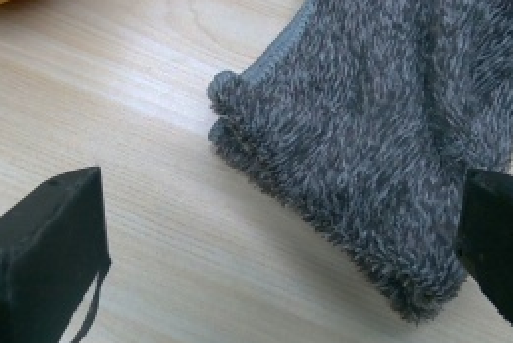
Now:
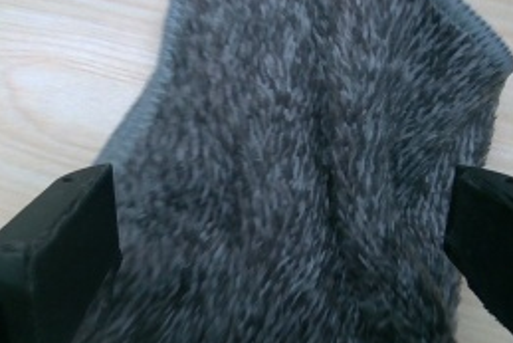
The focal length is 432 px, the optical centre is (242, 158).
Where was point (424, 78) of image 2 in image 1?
[499, 18]
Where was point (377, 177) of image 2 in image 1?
[463, 71]
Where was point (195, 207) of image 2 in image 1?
[329, 91]
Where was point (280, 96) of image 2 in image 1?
[395, 24]
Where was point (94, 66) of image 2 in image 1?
[252, 4]
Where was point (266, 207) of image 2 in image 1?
[384, 87]
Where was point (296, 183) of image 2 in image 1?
[404, 75]
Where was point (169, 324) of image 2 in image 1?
[314, 148]
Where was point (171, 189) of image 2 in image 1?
[314, 77]
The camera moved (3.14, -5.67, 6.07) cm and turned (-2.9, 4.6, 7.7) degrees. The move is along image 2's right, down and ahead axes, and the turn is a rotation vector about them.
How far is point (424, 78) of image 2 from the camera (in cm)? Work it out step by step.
Match in image 1: (499, 18)
Lens distortion: small
Corrected for the turn = (499, 18) rotated by (2.9, -4.6, -7.7) degrees = (437, -31)
Shift in y = -31 - 78 = -109 px
Pixels from centre = -31 - 158 = -189 px
Depth = (focal length * move down - pixels from centre * move ahead) / shift = (432 * (-5.67) - (-189) * 6.07) / (-109) = (-2449.44 - (-1147.23)) / (-109) = -1302.21 / (-109) = 11.9 cm
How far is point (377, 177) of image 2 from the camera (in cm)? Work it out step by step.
Match in image 1: (463, 71)
Lens distortion: small
Corrected for the turn = (463, 71) rotated by (2.9, -4.6, -7.7) degrees = (409, 26)
Shift in y = 26 - 177 = -151 px
Pixels from centre = 26 - 158 = -132 px
Depth = (focal length * move down - pixels from centre * move ahead) / shift = (432 * (-5.67) - (-132) * 6.07) / (-151) = (-2449.44 - (-801.24)) / (-151) = -1648.2 / (-151) = 10.9 cm
